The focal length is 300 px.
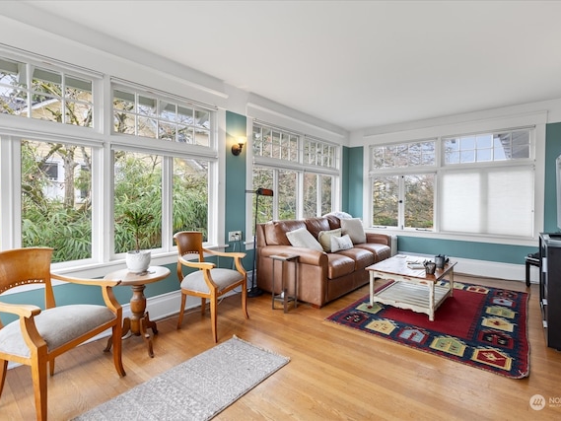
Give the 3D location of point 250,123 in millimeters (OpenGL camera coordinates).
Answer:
(-401, 1194, -4120)

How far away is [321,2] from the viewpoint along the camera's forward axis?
216 centimetres

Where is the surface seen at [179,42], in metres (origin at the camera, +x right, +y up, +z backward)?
(-0.94, 1.57, -2.83)

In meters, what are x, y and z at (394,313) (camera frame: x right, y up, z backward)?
(1.25, -1.11, -3.19)

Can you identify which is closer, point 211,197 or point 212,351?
point 212,351

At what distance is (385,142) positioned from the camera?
562 centimetres

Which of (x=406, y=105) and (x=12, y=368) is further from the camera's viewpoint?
(x=406, y=105)

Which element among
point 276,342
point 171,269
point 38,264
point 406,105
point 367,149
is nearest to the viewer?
point 38,264

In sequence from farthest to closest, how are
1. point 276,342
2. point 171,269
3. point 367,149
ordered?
point 367,149 > point 171,269 > point 276,342

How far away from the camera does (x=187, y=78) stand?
3.35 metres

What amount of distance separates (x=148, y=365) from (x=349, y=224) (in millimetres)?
3557

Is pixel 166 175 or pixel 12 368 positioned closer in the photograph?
pixel 12 368

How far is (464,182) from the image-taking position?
4.82m

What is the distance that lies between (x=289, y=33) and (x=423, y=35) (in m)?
1.17

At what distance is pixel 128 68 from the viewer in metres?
2.91

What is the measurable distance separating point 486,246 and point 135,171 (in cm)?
510

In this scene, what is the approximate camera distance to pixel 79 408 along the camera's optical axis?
1820 mm

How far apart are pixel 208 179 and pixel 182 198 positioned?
417mm

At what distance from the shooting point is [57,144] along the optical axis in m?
2.63

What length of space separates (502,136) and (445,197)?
123 cm

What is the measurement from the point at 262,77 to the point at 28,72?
2169mm

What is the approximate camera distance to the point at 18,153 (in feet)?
7.89

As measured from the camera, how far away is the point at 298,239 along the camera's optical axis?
3914 millimetres
